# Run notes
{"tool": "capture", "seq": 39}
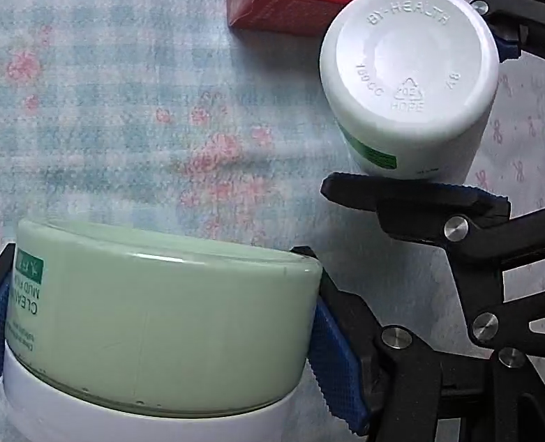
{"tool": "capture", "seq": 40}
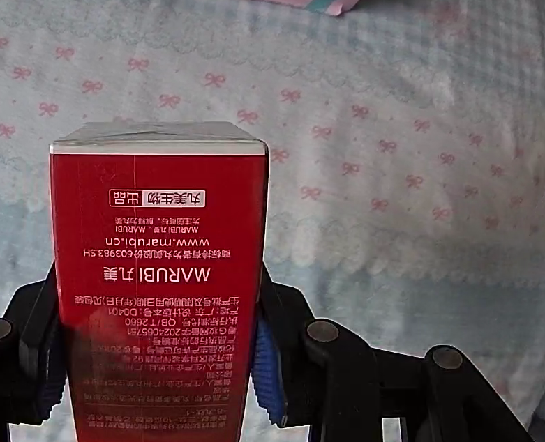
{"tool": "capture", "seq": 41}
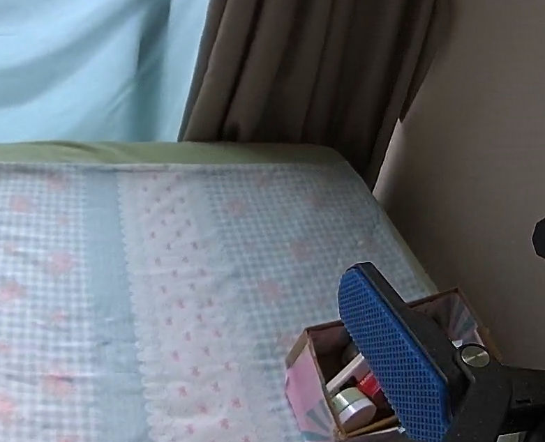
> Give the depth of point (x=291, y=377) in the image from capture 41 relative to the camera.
about 62.0 cm
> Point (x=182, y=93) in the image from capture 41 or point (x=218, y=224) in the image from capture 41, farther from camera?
point (x=182, y=93) in the image from capture 41
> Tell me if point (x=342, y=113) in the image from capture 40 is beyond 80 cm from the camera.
no
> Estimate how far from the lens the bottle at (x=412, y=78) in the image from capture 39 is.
about 10.1 cm
